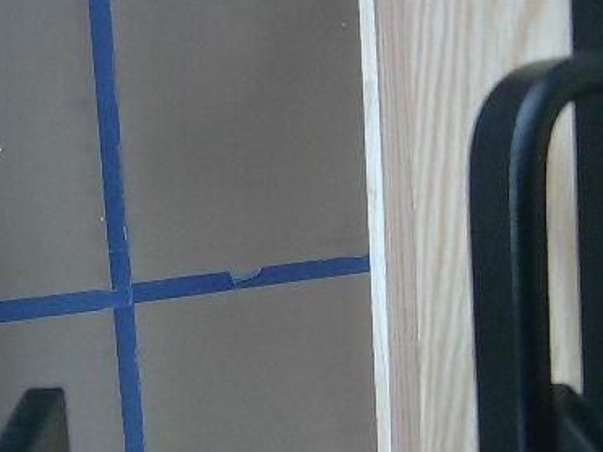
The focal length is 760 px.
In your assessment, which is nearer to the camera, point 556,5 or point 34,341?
point 556,5

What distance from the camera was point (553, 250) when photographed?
0.177 m

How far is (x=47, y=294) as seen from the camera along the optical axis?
34.4cm

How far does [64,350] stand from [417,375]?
170 mm

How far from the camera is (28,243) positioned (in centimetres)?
33.8

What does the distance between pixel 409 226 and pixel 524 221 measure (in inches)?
9.28

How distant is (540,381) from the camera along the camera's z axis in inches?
5.29

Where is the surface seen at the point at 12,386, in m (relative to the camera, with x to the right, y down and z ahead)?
(-0.134, 0.075, 0.343)

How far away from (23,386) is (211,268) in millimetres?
105

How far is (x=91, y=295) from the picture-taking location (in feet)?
1.154

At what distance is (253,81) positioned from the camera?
1.205 feet

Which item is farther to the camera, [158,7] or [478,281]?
[158,7]

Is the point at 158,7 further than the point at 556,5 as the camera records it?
Yes

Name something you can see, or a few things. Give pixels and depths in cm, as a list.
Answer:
- handle (509, 326): 13.5 cm

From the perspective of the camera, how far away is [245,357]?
1.266 feet

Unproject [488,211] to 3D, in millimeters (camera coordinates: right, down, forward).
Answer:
(33, -3, 137)

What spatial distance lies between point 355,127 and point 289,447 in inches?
6.77

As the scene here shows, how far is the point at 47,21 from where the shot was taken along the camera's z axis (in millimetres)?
328
